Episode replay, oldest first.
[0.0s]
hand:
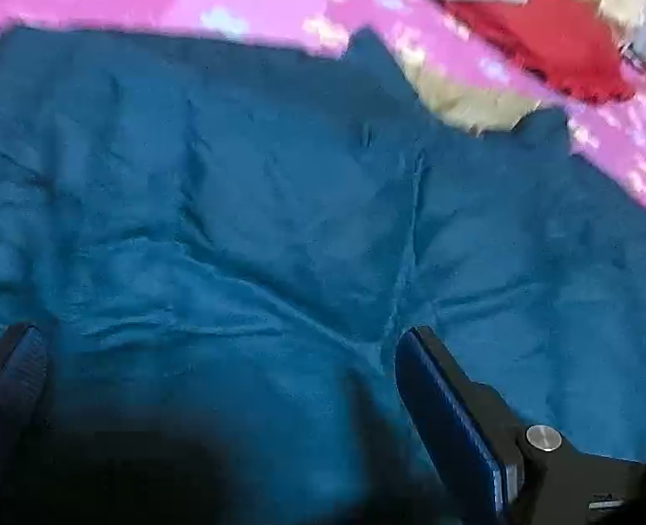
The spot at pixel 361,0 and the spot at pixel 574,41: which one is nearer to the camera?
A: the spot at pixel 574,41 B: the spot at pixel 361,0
B: the spot at pixel 361,0
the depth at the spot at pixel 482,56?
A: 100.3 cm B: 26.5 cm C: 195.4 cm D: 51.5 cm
D: 51.5 cm
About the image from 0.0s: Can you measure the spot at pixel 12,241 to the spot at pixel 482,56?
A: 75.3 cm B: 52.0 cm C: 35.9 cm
B: 52.0 cm
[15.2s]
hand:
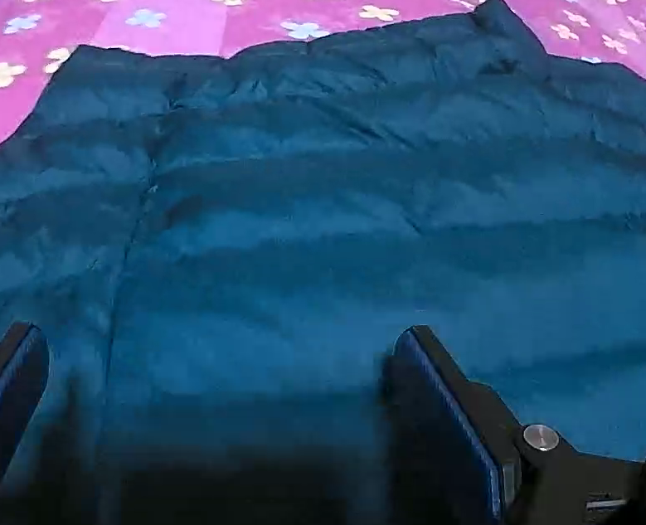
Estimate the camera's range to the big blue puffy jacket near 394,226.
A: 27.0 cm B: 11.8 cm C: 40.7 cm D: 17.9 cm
D: 17.9 cm
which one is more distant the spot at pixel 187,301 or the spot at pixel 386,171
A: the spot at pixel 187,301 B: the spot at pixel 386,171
B: the spot at pixel 386,171
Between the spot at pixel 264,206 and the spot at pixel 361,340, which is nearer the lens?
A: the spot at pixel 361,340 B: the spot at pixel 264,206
A: the spot at pixel 361,340
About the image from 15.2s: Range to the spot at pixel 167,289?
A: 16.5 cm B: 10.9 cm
A: 16.5 cm
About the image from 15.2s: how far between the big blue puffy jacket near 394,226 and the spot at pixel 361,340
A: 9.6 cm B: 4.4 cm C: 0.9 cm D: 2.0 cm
B: 4.4 cm
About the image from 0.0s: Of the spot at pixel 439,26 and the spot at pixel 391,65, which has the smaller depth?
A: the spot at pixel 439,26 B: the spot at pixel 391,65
B: the spot at pixel 391,65
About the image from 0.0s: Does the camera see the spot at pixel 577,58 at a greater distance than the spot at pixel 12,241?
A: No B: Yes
B: Yes
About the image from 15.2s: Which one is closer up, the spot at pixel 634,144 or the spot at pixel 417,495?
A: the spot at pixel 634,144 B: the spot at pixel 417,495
B: the spot at pixel 417,495
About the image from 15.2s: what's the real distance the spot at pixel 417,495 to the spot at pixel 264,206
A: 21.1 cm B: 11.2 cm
B: 11.2 cm
